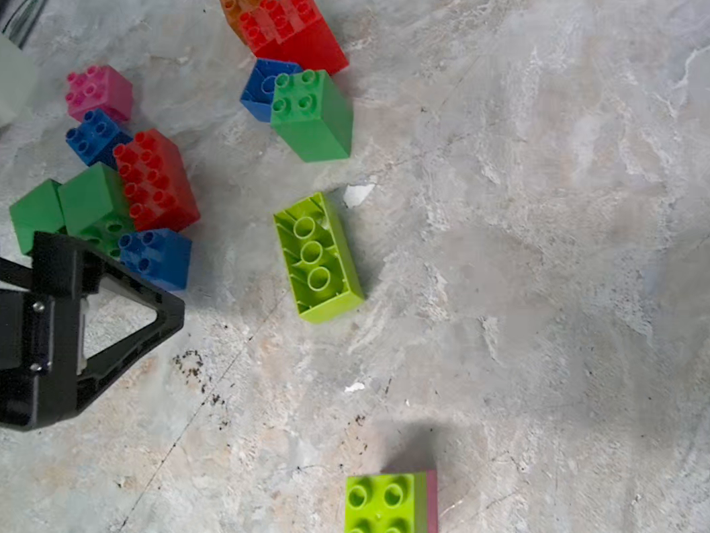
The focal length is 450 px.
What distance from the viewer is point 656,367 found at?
0.645ft

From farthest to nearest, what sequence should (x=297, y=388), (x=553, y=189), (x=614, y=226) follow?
(x=297, y=388)
(x=553, y=189)
(x=614, y=226)

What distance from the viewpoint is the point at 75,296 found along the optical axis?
21.5 cm

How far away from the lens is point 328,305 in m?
0.261

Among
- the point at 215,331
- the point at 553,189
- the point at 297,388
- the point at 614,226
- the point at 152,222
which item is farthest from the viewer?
the point at 152,222

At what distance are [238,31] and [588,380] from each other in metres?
0.328

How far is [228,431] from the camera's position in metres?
0.279

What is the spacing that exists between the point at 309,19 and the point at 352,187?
9.9 centimetres

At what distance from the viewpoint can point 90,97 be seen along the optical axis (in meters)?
0.393

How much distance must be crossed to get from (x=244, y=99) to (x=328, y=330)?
152mm

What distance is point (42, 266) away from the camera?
21.5 cm

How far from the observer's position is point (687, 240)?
21.0 cm

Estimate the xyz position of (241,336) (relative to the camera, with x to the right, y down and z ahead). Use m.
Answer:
(-0.063, 0.040, 0.297)

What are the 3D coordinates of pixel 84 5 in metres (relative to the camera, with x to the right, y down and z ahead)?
(-0.209, -0.197, 0.462)

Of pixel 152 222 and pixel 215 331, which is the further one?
pixel 152 222

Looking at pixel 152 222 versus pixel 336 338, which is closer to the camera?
pixel 336 338

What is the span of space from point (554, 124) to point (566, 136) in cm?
1.1

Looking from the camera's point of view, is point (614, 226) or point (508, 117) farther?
point (508, 117)

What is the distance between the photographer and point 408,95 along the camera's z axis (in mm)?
311

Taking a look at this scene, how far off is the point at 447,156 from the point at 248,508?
8.65 inches

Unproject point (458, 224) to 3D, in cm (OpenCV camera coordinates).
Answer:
(6.3, -2.3, 26.6)

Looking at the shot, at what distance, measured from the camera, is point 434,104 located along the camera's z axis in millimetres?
301

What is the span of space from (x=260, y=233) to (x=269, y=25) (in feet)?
0.416
